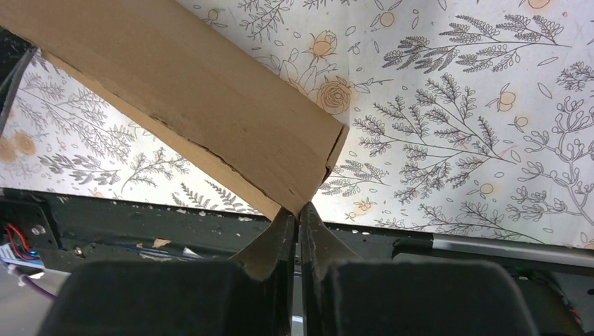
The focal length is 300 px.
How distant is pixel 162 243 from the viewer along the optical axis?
34.8 centimetres

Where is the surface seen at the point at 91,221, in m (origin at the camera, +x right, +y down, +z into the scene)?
(-0.254, 0.061, 0.365)

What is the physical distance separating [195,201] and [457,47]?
10.53 inches

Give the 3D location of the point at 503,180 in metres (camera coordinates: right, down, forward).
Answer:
(0.156, 0.007, 0.229)

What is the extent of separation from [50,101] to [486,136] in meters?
0.408

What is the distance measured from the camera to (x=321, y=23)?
0.718 feet

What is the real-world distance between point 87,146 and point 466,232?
1.249 feet

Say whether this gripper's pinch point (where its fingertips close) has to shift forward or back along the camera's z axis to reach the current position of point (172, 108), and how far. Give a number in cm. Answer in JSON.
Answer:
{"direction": "back", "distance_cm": 1.8}

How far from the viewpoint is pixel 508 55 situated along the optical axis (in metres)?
0.198

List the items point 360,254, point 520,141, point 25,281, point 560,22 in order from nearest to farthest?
point 560,22
point 520,141
point 360,254
point 25,281

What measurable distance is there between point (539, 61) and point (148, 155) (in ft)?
1.092

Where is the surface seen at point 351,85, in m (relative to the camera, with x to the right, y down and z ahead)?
(0.040, -0.066, 0.230)

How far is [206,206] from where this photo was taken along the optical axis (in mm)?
312

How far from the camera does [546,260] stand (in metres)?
0.243

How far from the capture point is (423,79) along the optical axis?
0.216 metres

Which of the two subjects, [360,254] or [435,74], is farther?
[360,254]

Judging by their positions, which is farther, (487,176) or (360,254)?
(360,254)

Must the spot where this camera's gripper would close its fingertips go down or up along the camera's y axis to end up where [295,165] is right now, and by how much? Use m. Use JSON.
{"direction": "up", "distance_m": 0.021}

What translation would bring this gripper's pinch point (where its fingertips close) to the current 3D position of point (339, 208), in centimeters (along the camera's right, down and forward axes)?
(3.6, 1.5, 12.4)

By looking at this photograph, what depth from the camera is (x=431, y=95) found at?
21.9 cm

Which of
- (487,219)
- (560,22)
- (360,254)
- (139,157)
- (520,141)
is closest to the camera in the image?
(560,22)

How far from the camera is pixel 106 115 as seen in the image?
11.76 inches

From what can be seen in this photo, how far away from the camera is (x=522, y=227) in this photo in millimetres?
239

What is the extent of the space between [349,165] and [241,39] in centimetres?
13.4

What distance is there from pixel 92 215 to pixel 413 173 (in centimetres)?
36.4

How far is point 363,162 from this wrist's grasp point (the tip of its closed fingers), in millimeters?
118

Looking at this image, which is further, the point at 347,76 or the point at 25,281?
the point at 25,281
